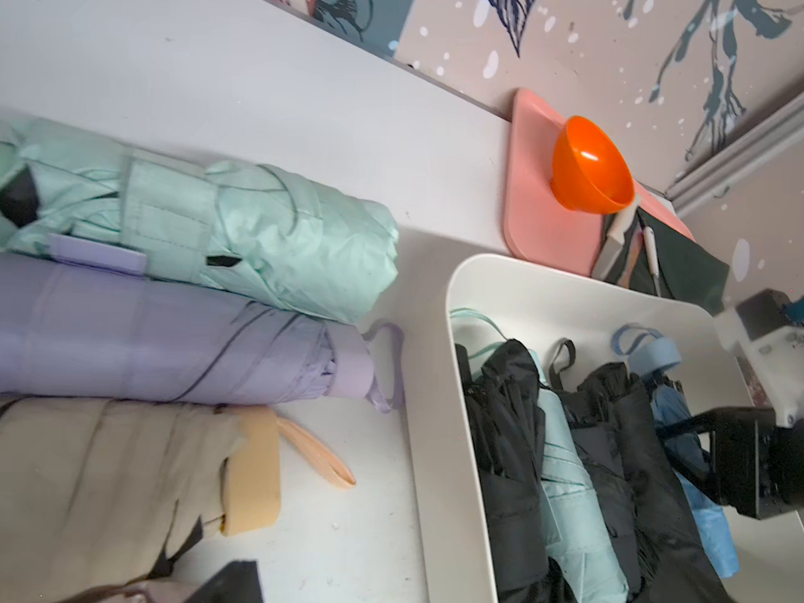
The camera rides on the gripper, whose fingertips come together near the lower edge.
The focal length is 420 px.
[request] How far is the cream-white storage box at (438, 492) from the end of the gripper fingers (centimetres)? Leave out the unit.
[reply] 13.4
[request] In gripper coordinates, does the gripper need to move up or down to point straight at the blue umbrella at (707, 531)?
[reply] down
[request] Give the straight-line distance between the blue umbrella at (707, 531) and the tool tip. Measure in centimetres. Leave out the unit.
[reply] 30.4
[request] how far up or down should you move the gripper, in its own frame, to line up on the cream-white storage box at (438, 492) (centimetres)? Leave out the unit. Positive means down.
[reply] 8.3
